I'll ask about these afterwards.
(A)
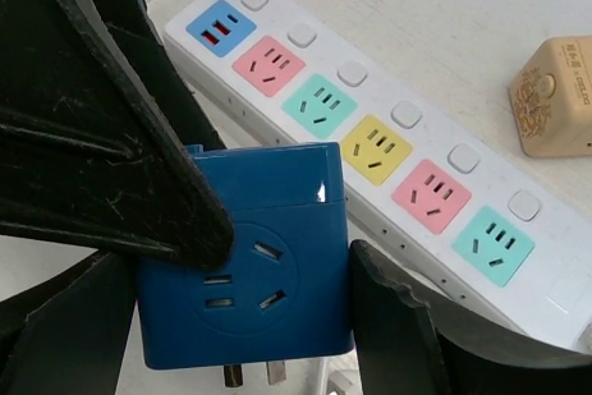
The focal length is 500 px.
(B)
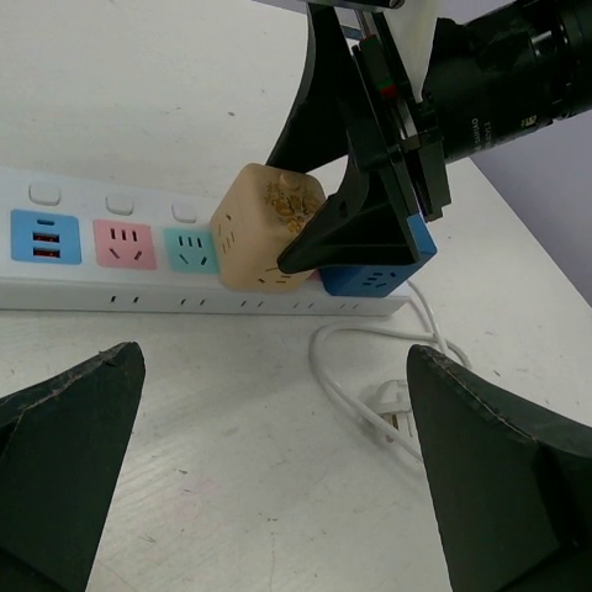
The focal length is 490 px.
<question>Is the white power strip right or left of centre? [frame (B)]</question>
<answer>Left.</answer>
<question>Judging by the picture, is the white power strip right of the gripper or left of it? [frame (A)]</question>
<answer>Right.</answer>
